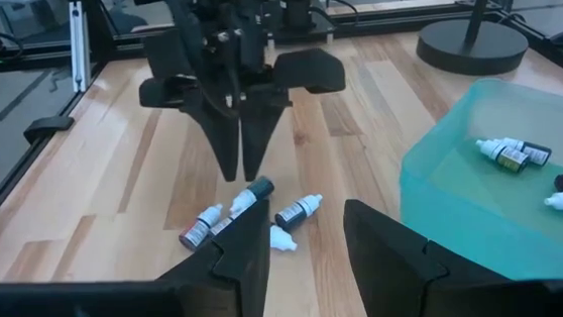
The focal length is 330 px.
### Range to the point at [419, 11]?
63.6 cm

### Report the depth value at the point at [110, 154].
39.4 cm

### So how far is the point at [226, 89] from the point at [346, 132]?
18.9 cm

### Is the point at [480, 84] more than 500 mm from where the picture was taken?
no

